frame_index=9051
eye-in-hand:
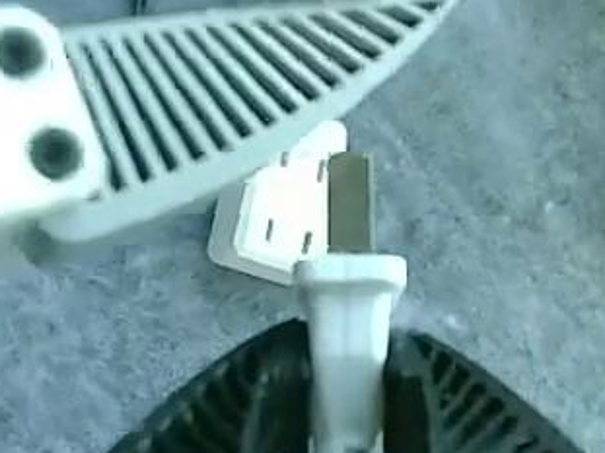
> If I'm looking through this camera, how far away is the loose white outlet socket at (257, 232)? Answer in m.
0.235 metres
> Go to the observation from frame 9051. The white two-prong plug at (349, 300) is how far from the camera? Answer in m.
0.120 metres
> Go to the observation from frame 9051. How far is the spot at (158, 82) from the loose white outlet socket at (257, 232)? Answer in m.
0.135 metres
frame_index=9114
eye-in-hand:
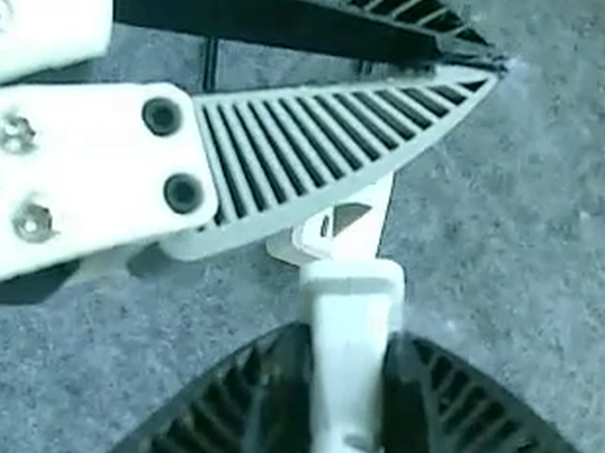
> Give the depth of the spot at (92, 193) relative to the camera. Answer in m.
0.108 metres
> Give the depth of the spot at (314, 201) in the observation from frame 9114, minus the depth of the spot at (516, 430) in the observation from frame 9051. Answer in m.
0.033 metres
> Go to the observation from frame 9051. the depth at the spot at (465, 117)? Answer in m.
0.283 metres
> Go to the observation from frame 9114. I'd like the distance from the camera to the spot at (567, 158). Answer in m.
0.306 metres
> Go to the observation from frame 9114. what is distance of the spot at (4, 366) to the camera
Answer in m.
0.250 metres
